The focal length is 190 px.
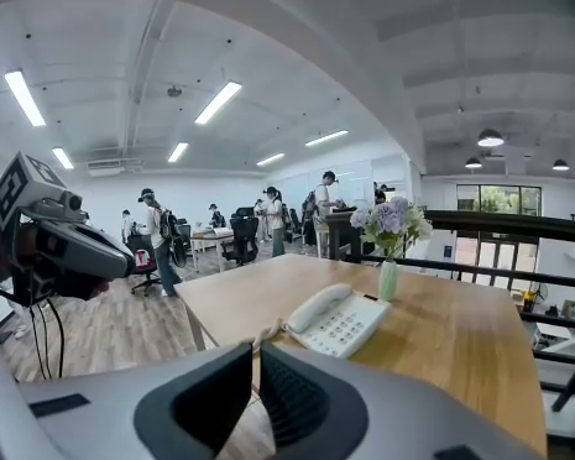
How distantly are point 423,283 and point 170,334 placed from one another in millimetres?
2047

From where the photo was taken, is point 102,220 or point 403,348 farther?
point 102,220

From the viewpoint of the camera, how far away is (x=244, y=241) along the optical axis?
281.1 centimetres

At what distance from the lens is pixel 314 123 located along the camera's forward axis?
4926 mm

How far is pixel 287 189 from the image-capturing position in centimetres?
619.3

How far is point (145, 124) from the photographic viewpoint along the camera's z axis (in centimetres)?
322.9

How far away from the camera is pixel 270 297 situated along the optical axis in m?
0.638

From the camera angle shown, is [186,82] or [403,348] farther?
[186,82]

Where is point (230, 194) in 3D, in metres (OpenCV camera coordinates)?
(-1.886, -1.216, 6.074)

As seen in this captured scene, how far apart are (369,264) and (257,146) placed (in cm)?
591.7

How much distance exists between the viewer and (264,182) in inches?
254.14

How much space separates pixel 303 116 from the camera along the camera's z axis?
4.598m

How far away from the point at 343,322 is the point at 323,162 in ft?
19.202

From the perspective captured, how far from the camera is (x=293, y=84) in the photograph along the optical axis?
3314 millimetres

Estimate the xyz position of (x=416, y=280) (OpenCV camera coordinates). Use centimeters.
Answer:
(52.4, 18.7, 68.3)

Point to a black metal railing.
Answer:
(526,225)

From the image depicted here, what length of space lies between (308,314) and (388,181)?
212.90 inches
